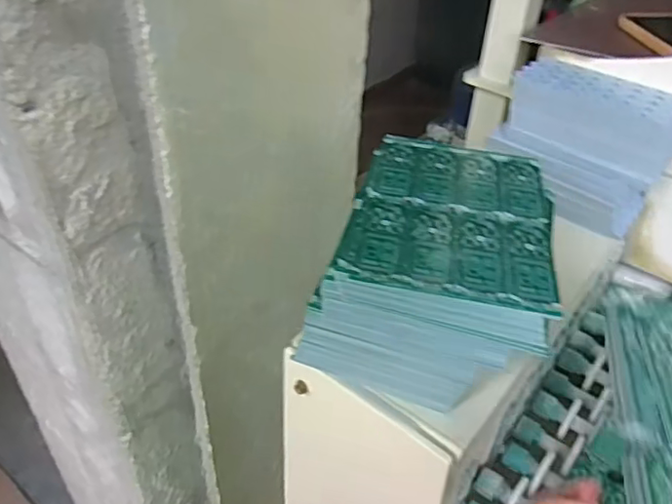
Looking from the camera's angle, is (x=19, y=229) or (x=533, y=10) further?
(x=533, y=10)

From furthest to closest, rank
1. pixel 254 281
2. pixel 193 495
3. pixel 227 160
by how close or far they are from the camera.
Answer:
1. pixel 193 495
2. pixel 254 281
3. pixel 227 160

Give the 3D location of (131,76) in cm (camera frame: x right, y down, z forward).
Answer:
(-18.6, -15.9, 53.7)

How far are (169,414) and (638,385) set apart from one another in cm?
69.3

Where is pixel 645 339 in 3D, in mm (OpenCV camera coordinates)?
(161, 46, 310)

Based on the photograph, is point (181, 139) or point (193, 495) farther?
point (193, 495)

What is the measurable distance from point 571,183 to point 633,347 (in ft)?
1.033

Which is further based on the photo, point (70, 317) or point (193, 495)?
point (193, 495)

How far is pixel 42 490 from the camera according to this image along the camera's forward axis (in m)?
1.573

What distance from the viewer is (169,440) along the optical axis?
2.854 feet

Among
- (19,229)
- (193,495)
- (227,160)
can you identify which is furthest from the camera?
(193,495)

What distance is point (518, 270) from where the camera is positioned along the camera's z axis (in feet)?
1.145

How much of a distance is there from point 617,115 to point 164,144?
435 millimetres

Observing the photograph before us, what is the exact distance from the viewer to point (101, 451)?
891mm

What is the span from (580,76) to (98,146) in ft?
1.562

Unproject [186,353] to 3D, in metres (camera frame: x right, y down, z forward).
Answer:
(-0.200, 0.135, 0.797)

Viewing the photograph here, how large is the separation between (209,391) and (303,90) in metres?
0.508

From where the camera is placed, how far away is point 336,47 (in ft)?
2.492

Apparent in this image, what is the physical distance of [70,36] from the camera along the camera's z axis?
470 mm

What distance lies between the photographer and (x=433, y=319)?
0.355m

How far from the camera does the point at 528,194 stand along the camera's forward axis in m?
0.416

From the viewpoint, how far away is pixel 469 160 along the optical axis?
449mm

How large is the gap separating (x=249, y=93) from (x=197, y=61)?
0.099 meters
